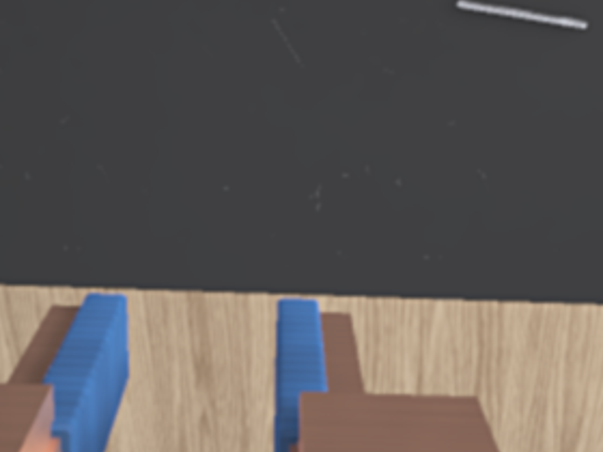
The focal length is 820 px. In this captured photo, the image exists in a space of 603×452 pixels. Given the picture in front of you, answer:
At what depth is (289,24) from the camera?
15.54 inches

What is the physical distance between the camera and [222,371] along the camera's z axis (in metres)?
1.562

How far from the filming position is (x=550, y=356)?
1486mm

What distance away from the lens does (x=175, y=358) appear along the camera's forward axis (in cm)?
155.7

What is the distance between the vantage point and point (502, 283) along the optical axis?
1.484 ft

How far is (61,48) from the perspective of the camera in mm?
409

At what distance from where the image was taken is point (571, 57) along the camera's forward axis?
0.392 metres

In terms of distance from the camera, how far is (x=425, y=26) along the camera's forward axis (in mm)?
390

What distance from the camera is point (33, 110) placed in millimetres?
427
